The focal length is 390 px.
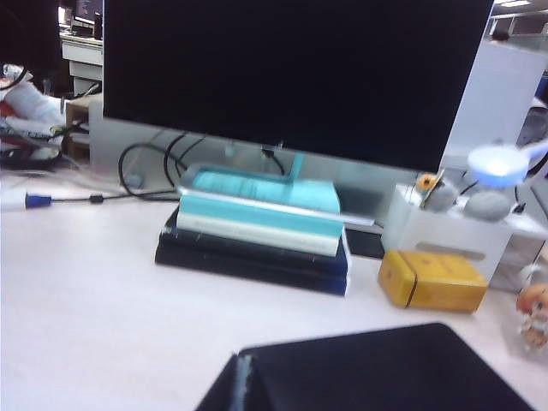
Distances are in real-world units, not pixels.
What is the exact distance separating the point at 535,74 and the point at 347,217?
67.0 cm

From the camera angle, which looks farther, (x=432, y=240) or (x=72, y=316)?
(x=432, y=240)

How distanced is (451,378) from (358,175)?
1.418 ft

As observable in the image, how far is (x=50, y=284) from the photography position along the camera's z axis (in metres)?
0.510

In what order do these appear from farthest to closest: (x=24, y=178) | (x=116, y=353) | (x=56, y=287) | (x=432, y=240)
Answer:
(x=24, y=178) > (x=432, y=240) > (x=56, y=287) > (x=116, y=353)

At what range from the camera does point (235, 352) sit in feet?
1.496

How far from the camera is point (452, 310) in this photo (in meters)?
0.606

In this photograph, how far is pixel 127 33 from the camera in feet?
1.827

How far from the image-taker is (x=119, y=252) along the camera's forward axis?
1.976 ft

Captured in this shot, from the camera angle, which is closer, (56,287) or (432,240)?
(56,287)

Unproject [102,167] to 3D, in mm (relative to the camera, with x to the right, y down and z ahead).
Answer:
(-382, -84, 832)

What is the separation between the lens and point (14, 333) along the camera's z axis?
42.8cm

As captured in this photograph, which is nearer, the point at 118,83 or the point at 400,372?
the point at 400,372

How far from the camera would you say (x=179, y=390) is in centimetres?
39.9

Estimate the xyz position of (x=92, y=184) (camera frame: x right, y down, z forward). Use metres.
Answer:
(-0.387, -0.045, 0.799)

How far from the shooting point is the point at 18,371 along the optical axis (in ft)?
1.266

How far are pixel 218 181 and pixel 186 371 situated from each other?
325 mm

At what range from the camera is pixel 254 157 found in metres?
0.782

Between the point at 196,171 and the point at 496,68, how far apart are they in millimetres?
730

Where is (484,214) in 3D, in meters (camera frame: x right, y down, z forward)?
(0.333, 0.013, 0.642)

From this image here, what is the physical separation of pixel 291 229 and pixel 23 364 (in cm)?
36.8

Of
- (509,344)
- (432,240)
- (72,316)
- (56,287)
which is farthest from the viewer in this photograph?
(432,240)

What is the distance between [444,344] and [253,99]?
1.433 feet
